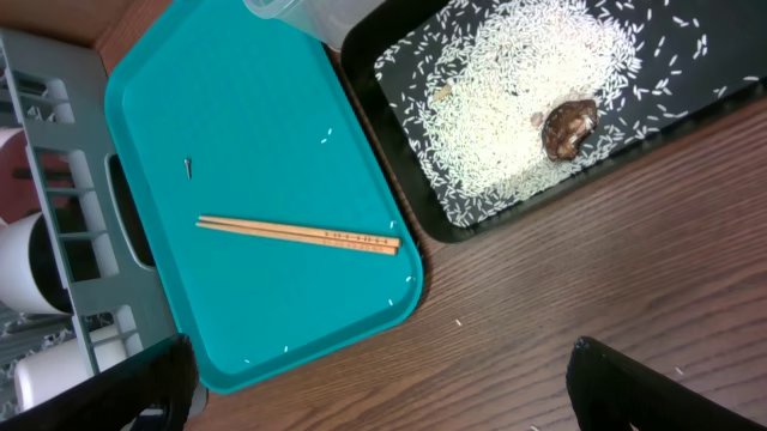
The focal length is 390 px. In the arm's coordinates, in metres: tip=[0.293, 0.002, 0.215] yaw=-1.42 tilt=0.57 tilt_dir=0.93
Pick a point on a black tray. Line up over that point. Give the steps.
Black tray: pixel (738, 31)
Going straight down, the gripper lands at: (501, 251)
Error right in the picture ≈ 0.135 m
Error up in the picture ≈ 0.142 m
Picture right, in the arm's axes = (cos(yaw), sin(yaw)) = (cos(-1.42), sin(-1.42)) = (0.150, -0.989)
Picture up, in the arm's axes = (-sin(yaw), cos(yaw)) = (0.989, 0.150)
Move = error right × picture right + error up × picture up = 0.135 × (0.150, -0.989) + 0.142 × (0.989, 0.150) = (0.161, -0.112) m
Goal = tip + move = (0.293, 0.002) + (0.161, -0.112) = (0.454, -0.110) m
Length of the move = √(0.161² + (-0.112)²) = 0.196 m
Lined up already (within 0.02 m)? 0.196 ≥ 0.02, so no
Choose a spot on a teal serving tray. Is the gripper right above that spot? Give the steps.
Teal serving tray: pixel (228, 101)
Going straight down, the gripper lands at: (501, 251)
Error right in the picture ≈ -0.285 m
Error up in the picture ≈ 0.143 m
Picture right, in the arm's axes = (cos(yaw), sin(yaw)) = (cos(-1.42), sin(-1.42)) = (0.150, -0.989)
Picture up, in the arm's axes = (-sin(yaw), cos(yaw)) = (0.989, 0.150)
Move = error right × picture right + error up × picture up = -0.285 × (0.150, -0.989) + 0.143 × (0.989, 0.150) = (0.099, 0.303) m
Goal = tip + move = (0.293, 0.002) + (0.099, 0.303) = (0.392, 0.305) m
Length of the move = √(0.099² + 0.303²) = 0.319 m
Lined up (within 0.02 m)? 0.319 ≥ 0.02, so no
